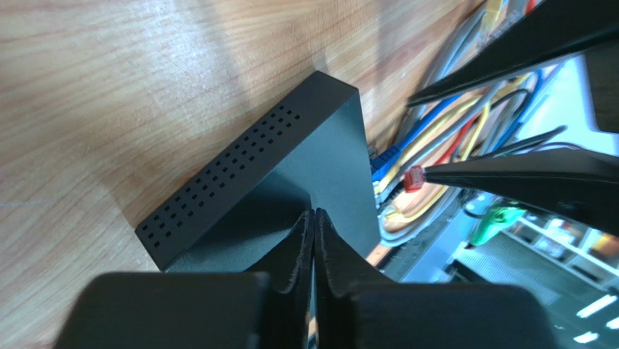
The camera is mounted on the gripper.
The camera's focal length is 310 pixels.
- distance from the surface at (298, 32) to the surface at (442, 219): 46.1 cm
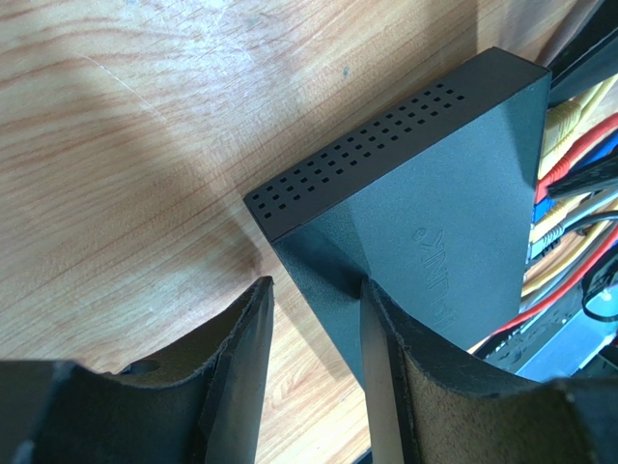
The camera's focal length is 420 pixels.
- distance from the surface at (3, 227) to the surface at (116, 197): 2.5 cm
